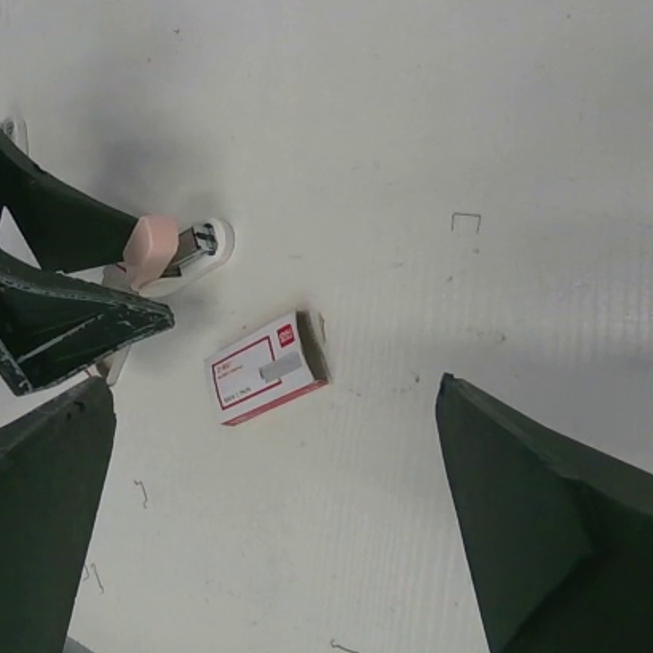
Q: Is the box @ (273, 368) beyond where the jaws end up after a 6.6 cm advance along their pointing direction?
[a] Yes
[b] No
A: [a] Yes
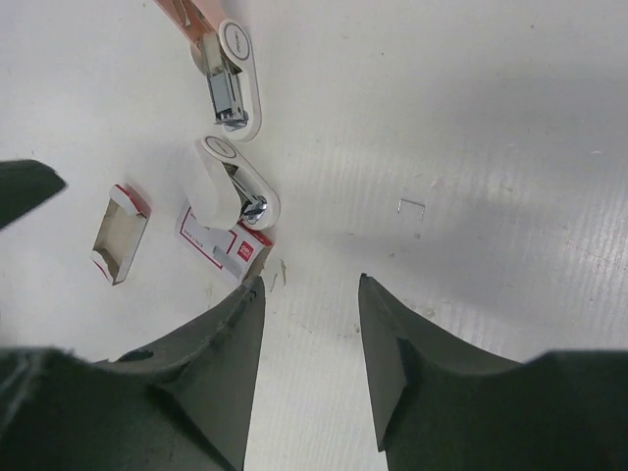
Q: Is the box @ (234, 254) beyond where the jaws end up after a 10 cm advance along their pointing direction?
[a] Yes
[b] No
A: [b] No
